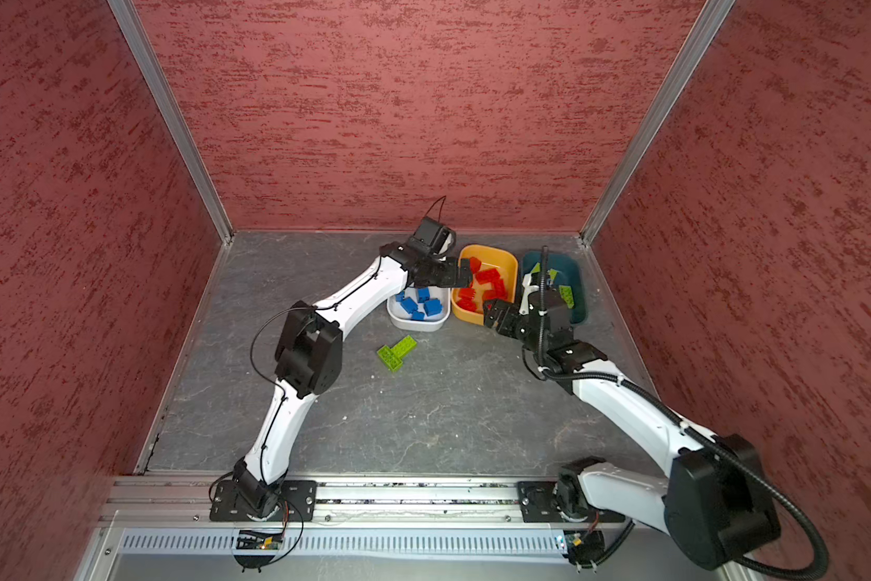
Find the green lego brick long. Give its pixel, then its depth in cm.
(404, 347), 96.3 cm
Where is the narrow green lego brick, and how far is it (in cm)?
(389, 357), 94.6 cm
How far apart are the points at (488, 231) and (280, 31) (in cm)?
82.6
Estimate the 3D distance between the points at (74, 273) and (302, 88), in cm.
60.3
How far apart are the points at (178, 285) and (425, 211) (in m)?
0.738
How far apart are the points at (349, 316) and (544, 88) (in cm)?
73.1
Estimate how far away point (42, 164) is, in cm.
60.7
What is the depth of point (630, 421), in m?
0.509
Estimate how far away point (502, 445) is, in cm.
83.3
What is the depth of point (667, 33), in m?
0.823
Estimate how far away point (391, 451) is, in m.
0.823
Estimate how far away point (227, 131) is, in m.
0.994
